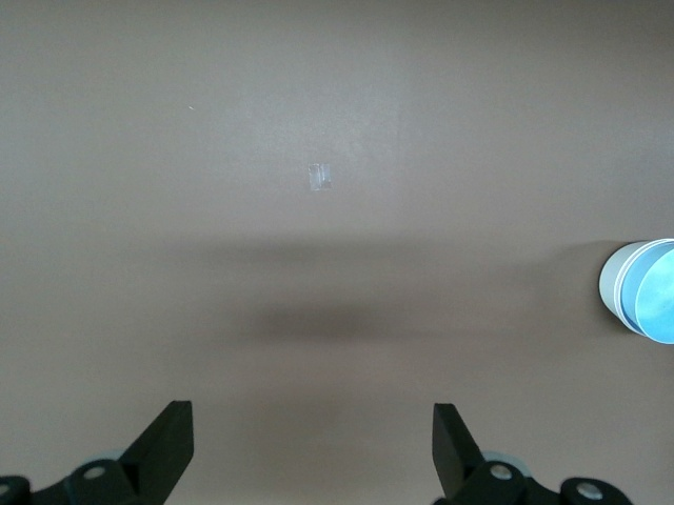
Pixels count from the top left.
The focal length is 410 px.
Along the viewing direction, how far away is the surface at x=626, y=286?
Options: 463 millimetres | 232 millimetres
463 millimetres
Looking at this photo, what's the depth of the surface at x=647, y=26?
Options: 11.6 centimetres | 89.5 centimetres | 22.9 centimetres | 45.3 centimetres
45.3 centimetres
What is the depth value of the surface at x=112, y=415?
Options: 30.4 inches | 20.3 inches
20.3 inches
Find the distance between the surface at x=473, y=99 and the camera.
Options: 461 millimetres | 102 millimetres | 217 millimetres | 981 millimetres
461 millimetres
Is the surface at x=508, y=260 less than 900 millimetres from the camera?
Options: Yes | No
Yes
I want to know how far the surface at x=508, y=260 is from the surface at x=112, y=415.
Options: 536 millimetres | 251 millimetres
536 millimetres
